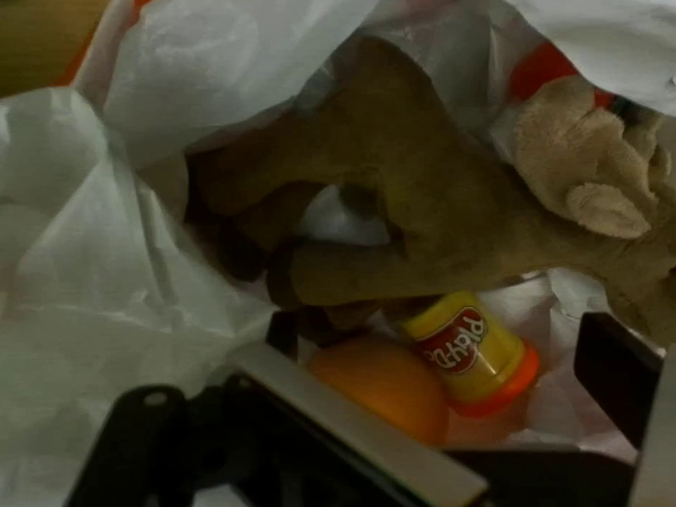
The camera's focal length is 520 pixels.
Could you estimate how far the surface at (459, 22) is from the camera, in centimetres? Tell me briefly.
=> The surface at (459, 22) sits 22.9 cm from the camera.
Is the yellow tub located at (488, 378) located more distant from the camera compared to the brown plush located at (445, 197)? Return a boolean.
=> true
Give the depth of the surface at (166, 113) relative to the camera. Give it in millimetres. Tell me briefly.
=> The surface at (166, 113) appears at a camera distance of 180 mm.
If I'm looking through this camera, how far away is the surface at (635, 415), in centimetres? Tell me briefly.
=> The distance between the lens and the surface at (635, 415) is 13.1 cm.
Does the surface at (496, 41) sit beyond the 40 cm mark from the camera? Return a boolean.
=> false
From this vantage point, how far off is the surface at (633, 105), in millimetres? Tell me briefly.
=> The z-distance from the camera to the surface at (633, 105) is 205 mm.
